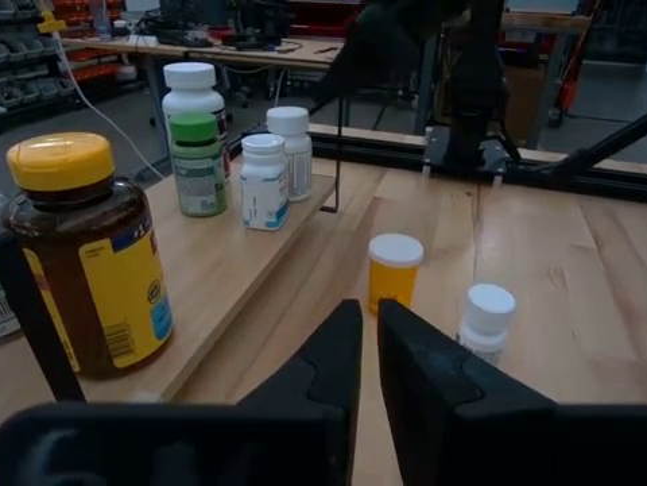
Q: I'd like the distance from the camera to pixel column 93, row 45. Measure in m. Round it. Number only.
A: 2.17
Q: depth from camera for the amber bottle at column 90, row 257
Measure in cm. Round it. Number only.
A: 23
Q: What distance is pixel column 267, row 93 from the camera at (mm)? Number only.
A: 3787
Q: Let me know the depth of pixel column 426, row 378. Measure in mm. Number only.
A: 69
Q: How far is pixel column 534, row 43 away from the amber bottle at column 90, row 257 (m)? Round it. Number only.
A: 2.58
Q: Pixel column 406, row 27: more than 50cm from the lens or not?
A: no
